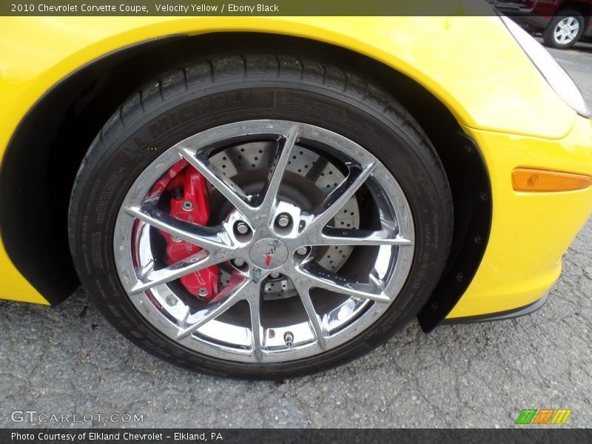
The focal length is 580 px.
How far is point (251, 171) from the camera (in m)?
1.03
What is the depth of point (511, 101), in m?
0.90
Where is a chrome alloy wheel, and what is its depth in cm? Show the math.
Pixel: (271, 242)
Edge pixels: (115, 264), (413, 222)
Size in the image = sqrt((413 - 115)^2 + (264 - 222)^2) = 301 px
Actual size: about 52.8 cm
Depth = focal length * actual size / size in the image = 580 * 52.8 / 301 = 101.7 cm
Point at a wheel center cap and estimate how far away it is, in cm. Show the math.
Pixel: (268, 253)
Edge pixels: (249, 254), (287, 252)
Size in the image = sqrt((287 - 249)^2 + (254 - 252)^2) = 38 px
Actual size: about 6.5 cm
Depth = focal length * actual size / size in the image = 580 * 6.5 / 38 = 99.2 cm
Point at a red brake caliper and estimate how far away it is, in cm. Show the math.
Pixel: (192, 213)
Edge pixels: (179, 161), (201, 297)
Size in the image = sqrt((201 - 179)^2 + (297 - 161)^2) = 138 px
Actual size: about 24.4 cm
Depth = focal length * actual size / size in the image = 580 * 24.4 / 138 = 102.6 cm
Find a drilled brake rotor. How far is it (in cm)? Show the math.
Pixel: (301, 190)
Edge pixels: (254, 143), (338, 268)
Size in the image = sqrt((338 - 254)^2 + (268 - 143)^2) = 151 px
Actual size: about 27.0 cm
Depth = focal length * actual size / size in the image = 580 * 27.0 / 151 = 103.7 cm
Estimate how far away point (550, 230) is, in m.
0.99
